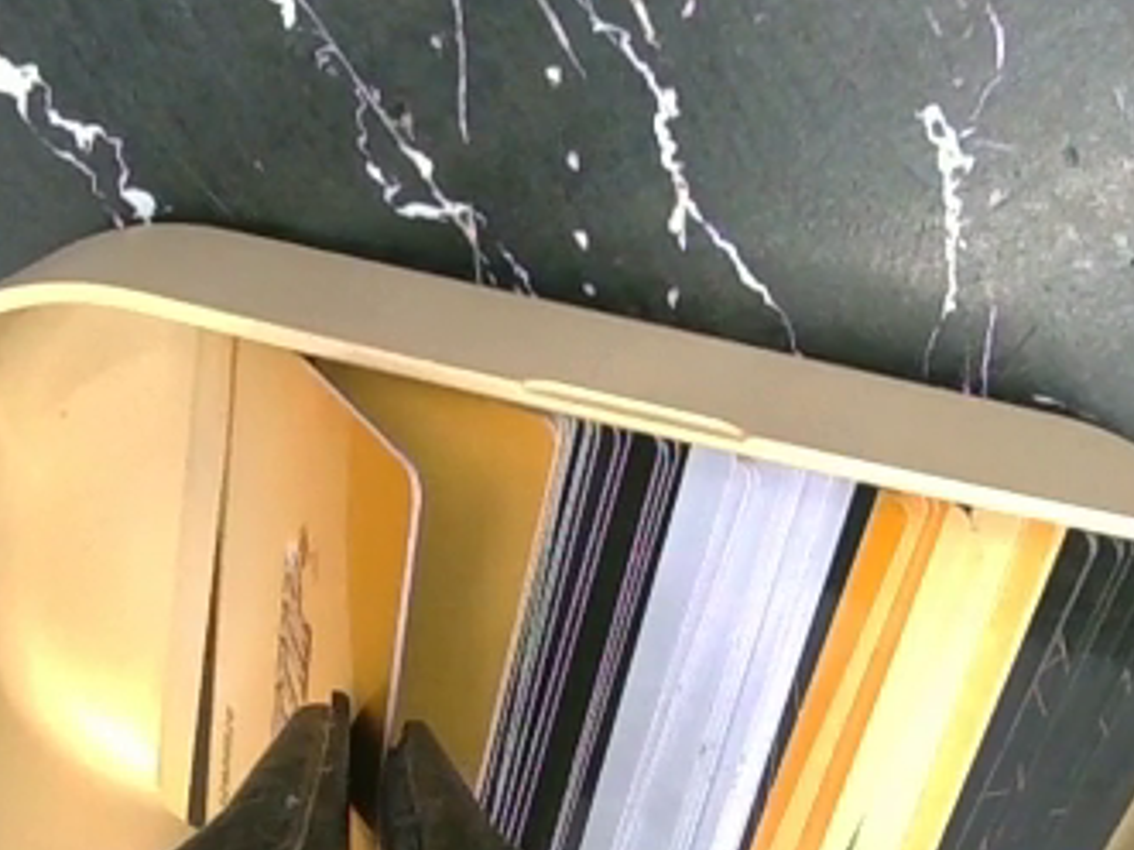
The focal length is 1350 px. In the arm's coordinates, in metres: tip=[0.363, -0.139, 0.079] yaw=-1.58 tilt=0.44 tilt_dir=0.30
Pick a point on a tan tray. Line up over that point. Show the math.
Tan tray: pixel (8, 502)
Spot straight below the gripper: (420, 549)
Gap right in the image ~ -0.066 m
Gap up in the image ~ -0.001 m
Image right, in the arm's axes = (cos(yaw), sin(yaw)) = (cos(-1.58), sin(-1.58)) = (-0.009, -1.000)
Image up, in the arm's axes = (-sin(yaw), cos(yaw)) = (1.000, -0.009)
Move = gap right * image right + gap up * image up = -0.066 * (-0.009, -1.000) + (-0.001) * (1.000, -0.009) = (0.000, 0.066) m
Goal = tip + move = (0.363, -0.139) + (0.000, 0.066) = (0.363, -0.073) m
Length of the move = sqrt(0.000**2 + 0.066**2) = 0.066 m
Lined up to begin with (within 0.02 m)? 0.066 >= 0.02, so no
